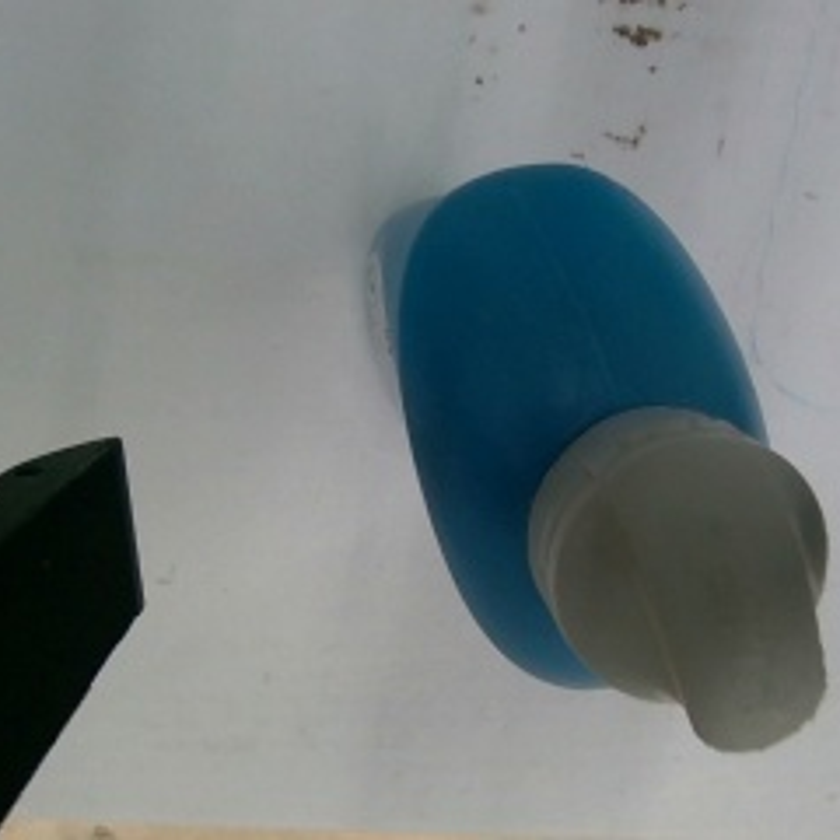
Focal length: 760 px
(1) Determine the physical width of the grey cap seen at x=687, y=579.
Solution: It measures about 33 millimeters.
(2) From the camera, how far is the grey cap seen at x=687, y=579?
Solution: The camera is 76 millimeters from the grey cap seen at x=687, y=579.
